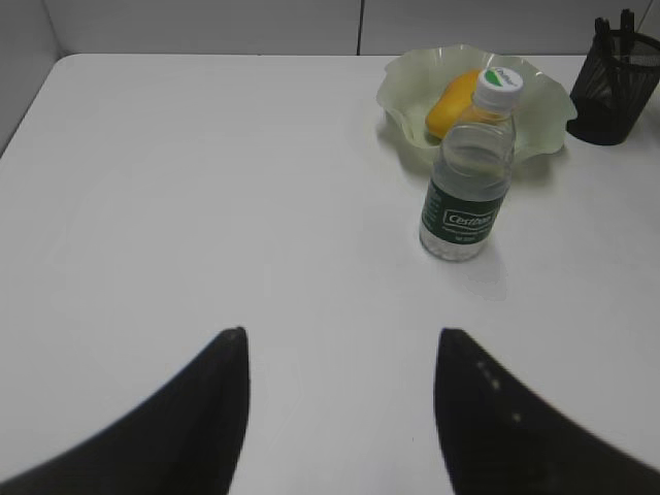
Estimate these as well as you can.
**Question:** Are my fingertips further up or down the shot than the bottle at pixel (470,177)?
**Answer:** In the shot, the fingertips appear further down.

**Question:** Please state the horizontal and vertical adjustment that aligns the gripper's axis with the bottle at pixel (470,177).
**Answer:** To center the bottle at pixel (470,177) on the tool axis, the gripper moves 10.3 cm to the right and 2.6 cm down.

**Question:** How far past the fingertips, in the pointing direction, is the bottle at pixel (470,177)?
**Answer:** The bottle at pixel (470,177) is 27.8 cm ahead.

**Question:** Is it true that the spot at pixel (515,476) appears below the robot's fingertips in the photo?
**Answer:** Yes.

